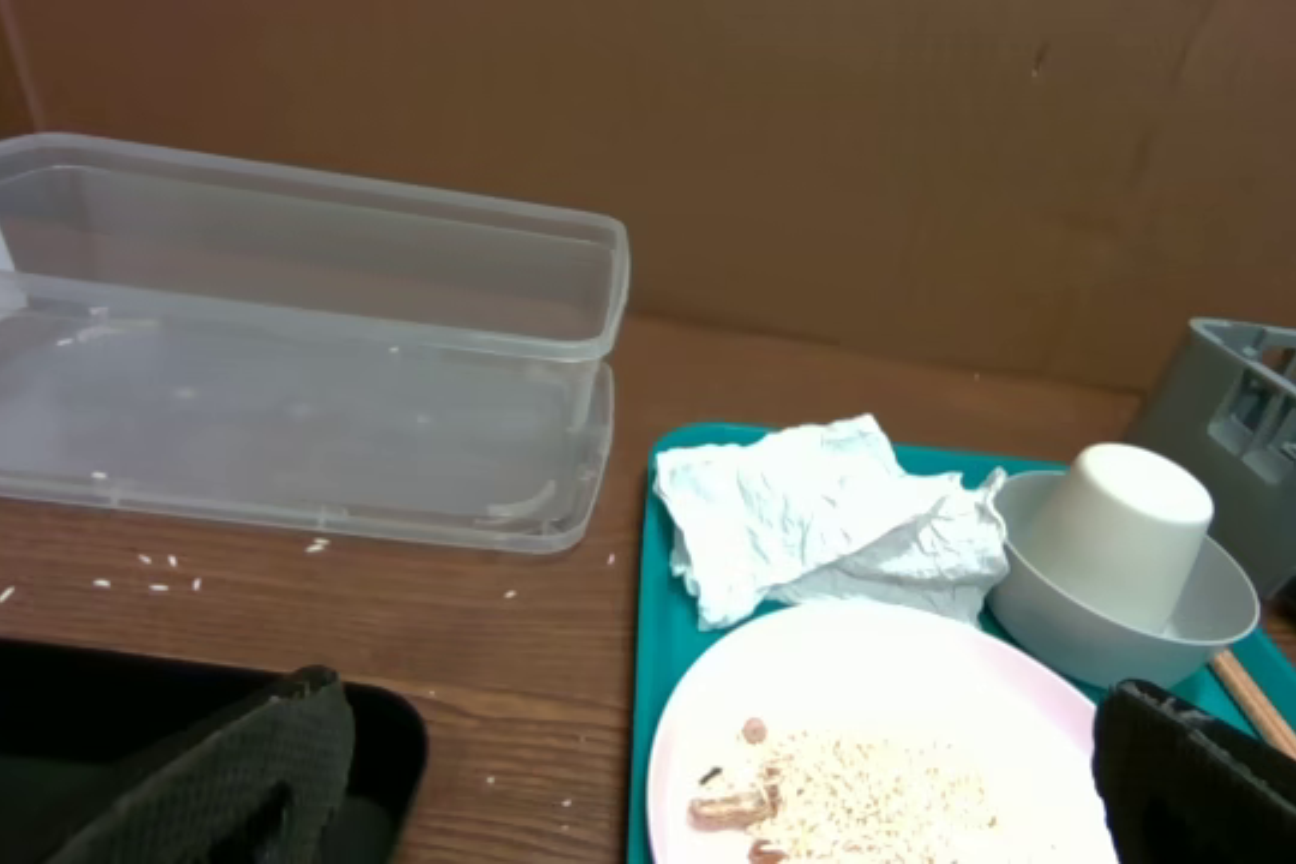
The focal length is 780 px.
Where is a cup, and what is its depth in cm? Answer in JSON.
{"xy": [1112, 538], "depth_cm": 32.3}
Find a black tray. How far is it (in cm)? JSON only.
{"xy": [66, 709], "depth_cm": 22.6}
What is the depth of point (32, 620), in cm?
27.6
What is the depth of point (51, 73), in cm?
53.3
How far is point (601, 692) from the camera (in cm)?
29.5
